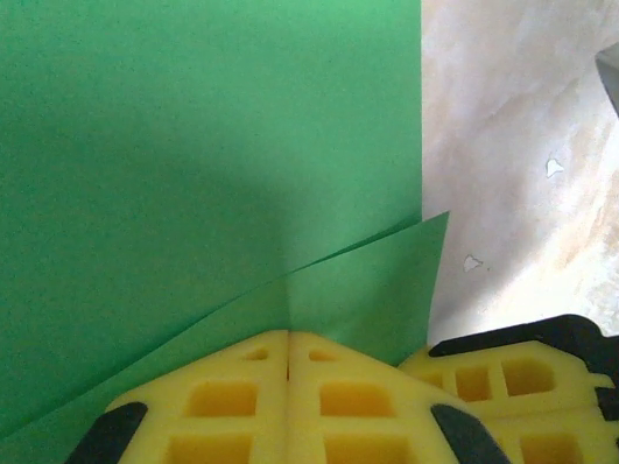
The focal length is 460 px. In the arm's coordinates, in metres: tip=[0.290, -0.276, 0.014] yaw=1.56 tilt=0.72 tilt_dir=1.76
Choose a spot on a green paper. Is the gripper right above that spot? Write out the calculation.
Green paper: at (365, 297)
Spot straight below the gripper: (283, 352)
Error right in the picture: about 0.023 m
Error up in the picture: about 0.004 m
Picture right, in the arm's axes = (cos(yaw), sin(yaw)) = (cos(1.56), sin(1.56)) = (0.011, 1.000)
Picture up, in the arm's axes = (-sin(yaw), cos(yaw)) = (-1.000, 0.011)
Move = error right * picture right + error up * picture up = 0.023 * (0.011, 1.000) + 0.004 * (-1.000, 0.011) = (-0.004, 0.023) m
Target = tip + move = (0.290, -0.276) + (-0.004, 0.023) = (0.286, -0.253) m
Distance to move = sqrt((-0.004)^2 + 0.023^2) = 0.023 m
Lined up (within 0.02 m)? 0.023 >= 0.02, so no
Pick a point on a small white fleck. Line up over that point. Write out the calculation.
Small white fleck: at (471, 262)
Spot straight below the gripper: (283, 352)
Error right in the picture: about 0.074 m
Error up in the picture: about -0.004 m
Picture right, in the arm's axes = (cos(yaw), sin(yaw)) = (cos(1.56), sin(1.56)) = (0.011, 1.000)
Picture up, in the arm's axes = (-sin(yaw), cos(yaw)) = (-1.000, 0.011)
Move = error right * picture right + error up * picture up = 0.074 * (0.011, 1.000) + (-0.004) * (-1.000, 0.011) = (0.005, 0.074) m
Target = tip + move = (0.290, -0.276) + (0.005, 0.074) = (0.295, -0.202) m
Distance to move = sqrt(0.005^2 + 0.074^2) = 0.074 m
Lined up before the move (within 0.02 m)? 0.074 >= 0.02, so no
